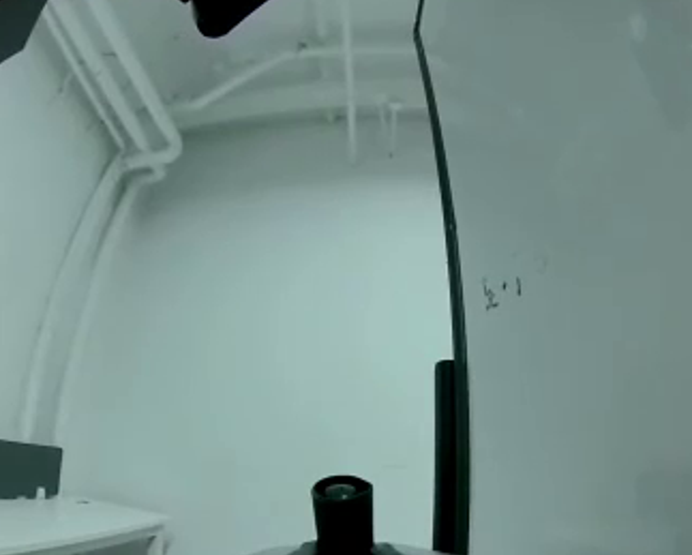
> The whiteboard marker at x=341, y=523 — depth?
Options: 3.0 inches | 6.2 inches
3.0 inches
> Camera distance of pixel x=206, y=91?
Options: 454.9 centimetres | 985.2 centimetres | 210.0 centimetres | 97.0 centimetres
210.0 centimetres
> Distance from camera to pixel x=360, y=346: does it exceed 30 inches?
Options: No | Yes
Yes
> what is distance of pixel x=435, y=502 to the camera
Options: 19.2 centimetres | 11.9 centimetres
19.2 centimetres
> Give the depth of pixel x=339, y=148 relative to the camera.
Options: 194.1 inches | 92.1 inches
92.1 inches
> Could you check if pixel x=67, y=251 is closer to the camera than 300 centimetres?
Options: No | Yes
Yes
